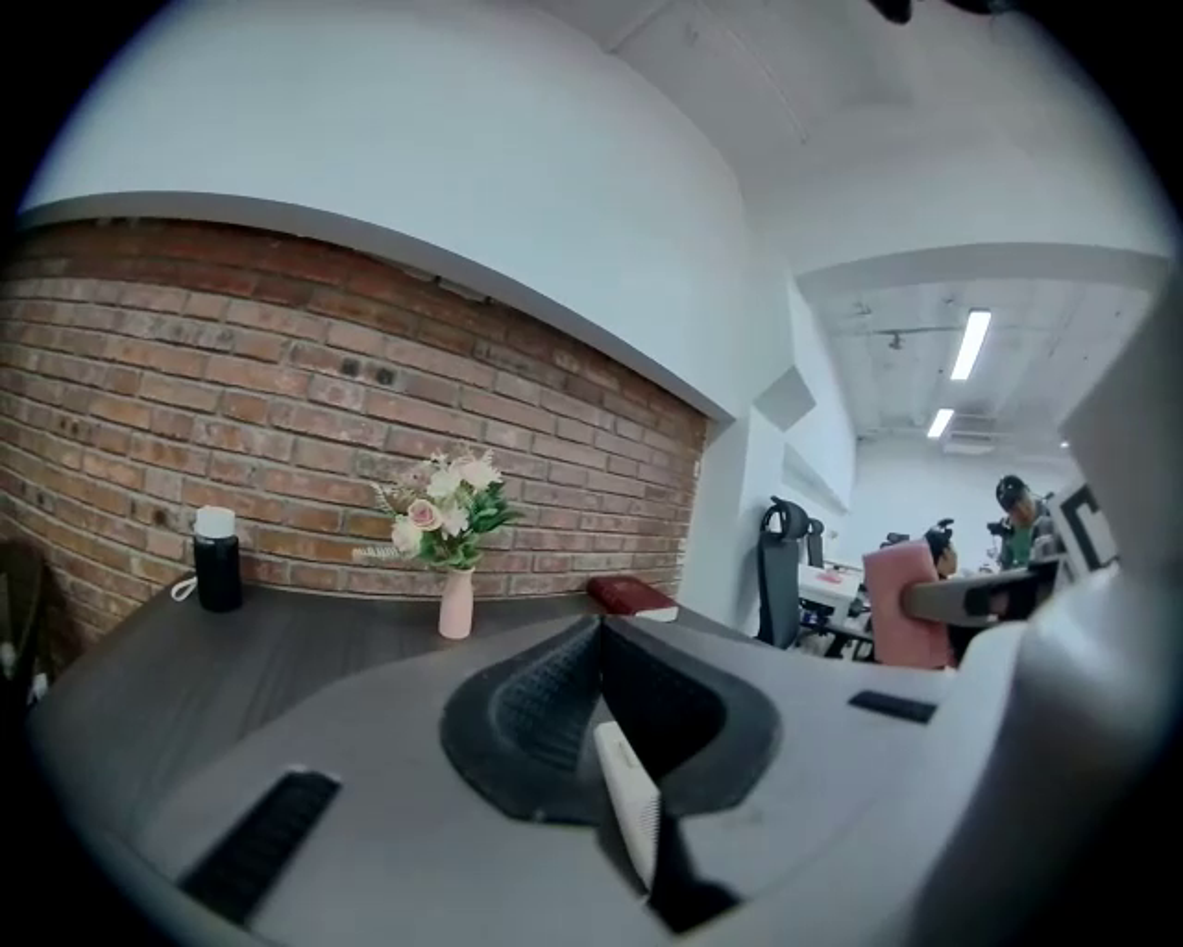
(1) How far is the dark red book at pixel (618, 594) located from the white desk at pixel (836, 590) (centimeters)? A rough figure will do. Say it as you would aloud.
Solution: One hundred twenty-nine centimetres
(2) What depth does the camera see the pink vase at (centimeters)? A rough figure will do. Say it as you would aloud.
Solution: Forty-three centimetres
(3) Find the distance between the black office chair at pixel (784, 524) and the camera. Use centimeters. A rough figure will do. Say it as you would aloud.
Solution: Eighty-nine centimetres
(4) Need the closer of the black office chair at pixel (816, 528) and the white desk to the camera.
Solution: The white desk
